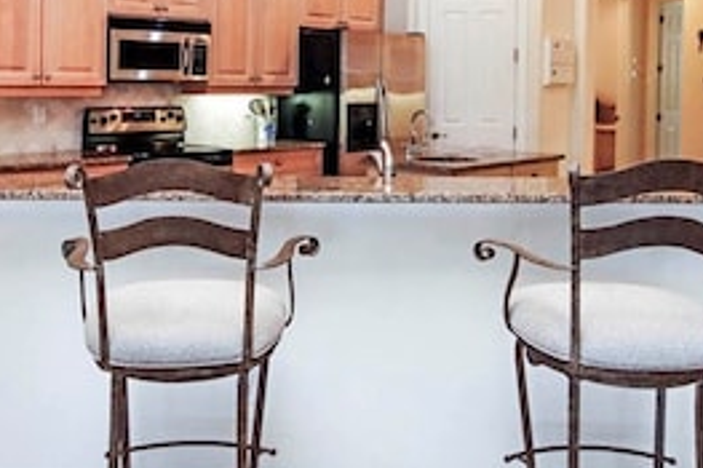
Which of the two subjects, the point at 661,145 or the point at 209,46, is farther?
the point at 661,145

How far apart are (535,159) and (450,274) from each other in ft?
9.77

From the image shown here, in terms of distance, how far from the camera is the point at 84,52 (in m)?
4.73

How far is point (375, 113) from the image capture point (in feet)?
19.1

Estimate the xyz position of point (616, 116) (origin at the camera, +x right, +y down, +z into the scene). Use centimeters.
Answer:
(285, -129, 927)

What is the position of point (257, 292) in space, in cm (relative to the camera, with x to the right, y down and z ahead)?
(-23, 14, 213)

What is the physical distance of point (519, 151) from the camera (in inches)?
239

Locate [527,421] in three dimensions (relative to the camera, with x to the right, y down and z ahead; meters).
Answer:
(0.47, 0.49, 2.41)

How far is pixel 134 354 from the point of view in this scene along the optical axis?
1.95 meters

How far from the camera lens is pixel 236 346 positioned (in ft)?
6.47

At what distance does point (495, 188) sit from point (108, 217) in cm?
114

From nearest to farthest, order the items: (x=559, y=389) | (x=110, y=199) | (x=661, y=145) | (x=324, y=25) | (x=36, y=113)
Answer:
1. (x=110, y=199)
2. (x=559, y=389)
3. (x=36, y=113)
4. (x=324, y=25)
5. (x=661, y=145)

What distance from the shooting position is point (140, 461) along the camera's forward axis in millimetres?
2791

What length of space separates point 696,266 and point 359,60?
3.34 metres

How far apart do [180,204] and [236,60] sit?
3.11m

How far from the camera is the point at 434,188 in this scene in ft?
7.97

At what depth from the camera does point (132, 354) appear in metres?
1.95

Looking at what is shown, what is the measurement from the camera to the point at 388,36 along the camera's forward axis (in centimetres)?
572

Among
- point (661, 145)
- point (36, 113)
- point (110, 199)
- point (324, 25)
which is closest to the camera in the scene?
point (110, 199)

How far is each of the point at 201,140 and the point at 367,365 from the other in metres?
3.41

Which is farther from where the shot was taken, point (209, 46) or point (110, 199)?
point (209, 46)

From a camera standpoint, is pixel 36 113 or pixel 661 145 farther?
pixel 661 145

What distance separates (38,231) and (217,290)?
77 centimetres
